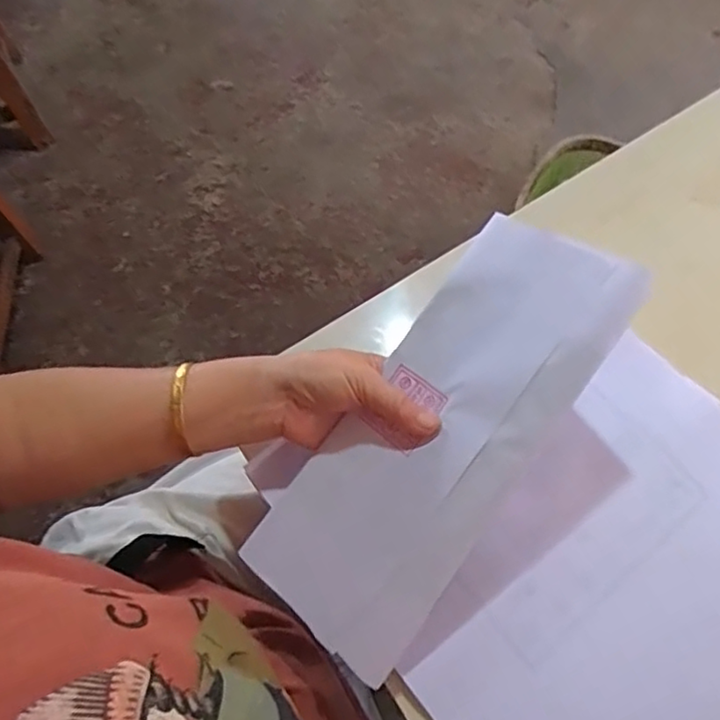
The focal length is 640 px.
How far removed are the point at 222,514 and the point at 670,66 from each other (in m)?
1.544

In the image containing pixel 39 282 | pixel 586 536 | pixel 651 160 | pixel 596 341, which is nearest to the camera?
pixel 596 341

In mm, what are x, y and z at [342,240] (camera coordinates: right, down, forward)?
(-38, -256, 1367)

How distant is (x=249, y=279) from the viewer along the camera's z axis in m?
1.308

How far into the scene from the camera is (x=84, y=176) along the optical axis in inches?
56.64

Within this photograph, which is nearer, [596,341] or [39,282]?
[596,341]

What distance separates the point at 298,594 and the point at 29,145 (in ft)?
4.700

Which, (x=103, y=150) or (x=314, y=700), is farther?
(x=103, y=150)

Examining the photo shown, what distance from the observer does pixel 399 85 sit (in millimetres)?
1458

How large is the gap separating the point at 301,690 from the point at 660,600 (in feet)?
0.827

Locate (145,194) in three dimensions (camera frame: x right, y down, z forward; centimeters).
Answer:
(-47.5, -36.6, 141.5)

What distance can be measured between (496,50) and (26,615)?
152.3cm

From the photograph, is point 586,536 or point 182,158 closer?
point 586,536

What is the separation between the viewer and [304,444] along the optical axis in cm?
45.2

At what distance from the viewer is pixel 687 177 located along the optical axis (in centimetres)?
55.7

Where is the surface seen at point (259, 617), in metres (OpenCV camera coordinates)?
(-0.075, 0.192, 0.476)

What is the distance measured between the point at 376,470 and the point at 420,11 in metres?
1.435

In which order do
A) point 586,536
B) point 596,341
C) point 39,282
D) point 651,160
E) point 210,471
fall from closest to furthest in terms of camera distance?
point 596,341 < point 586,536 < point 651,160 < point 210,471 < point 39,282

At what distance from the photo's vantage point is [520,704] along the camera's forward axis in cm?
39.9

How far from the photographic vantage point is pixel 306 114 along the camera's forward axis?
144.4 cm

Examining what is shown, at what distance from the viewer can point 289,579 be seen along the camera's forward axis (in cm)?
42.2

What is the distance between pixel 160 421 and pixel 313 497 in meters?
0.115

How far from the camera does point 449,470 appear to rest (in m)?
0.404
